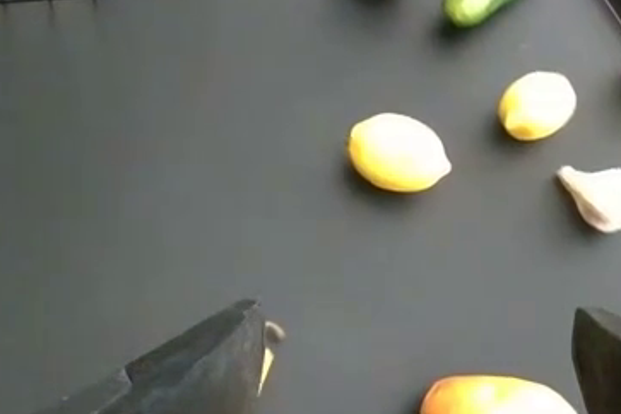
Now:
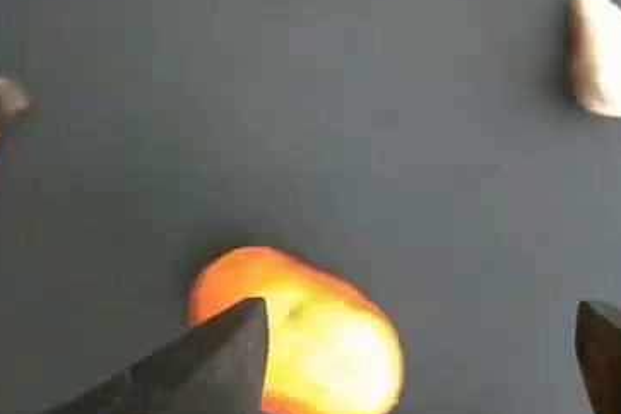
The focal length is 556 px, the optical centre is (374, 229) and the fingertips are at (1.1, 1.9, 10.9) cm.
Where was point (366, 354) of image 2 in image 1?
out of view
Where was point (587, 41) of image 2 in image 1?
[578, 194]
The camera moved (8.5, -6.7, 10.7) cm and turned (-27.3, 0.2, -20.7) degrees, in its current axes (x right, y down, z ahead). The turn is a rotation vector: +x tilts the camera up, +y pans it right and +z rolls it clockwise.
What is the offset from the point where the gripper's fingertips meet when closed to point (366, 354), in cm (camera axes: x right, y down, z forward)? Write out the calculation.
Match in image 1: out of view, so can't triangulate
Depth ≈ 20.8 cm
Right of the camera = (x - centre x) · depth / focal length = (366 - 374) · 20.8 / 556 = -0.3 cm
Down from the camera = (y - centre y) · depth / focal length = (354 - 229) · 20.8 / 556 = 4.7 cm
Offset = (right, down, depth) - fingertips = (-0.3, 4.7, 20.8) - (1.1, 1.9, 10.9) = (-1.4, 2.8, 9.9) cm
If I closed now, would that point be between the fingertips? no
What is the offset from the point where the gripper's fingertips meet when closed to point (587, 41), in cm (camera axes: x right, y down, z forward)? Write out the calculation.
Match in image 1: (578, 194)
Lens distortion: small
Corrected for the turn = (578, 194) rotated by (27.3, -0.2, 20.7) degrees = (651, -5)
Parallax in x = 651 - 587 = 64 px
Pixels from centre = 651 - 374 = 277 px
Depth = (focal length · move right - pixels from centre · move ahead) / parallax = (556 · 8.5 - 277 · 10.7) / 64 = (4726 - 2963.9) / 64 = 1762.1 / 64 = 27.5 cm
Right of the camera = (x - centre x) · depth / focal length = (587 - 374) · 27.5 / 556 = 10.5 cm
Down from the camera = (y - centre y) · depth / focal length = (41 - 229) · 27.5 / 556 = -9.3 cm
Offset = (right, down, depth) - fingertips = (10.5, -9.3, 27.5) - (1.1, 1.9, 10.9) = (9.4, -11.2, 16.6) cm
If I closed now, would that point be between the fingertips? no
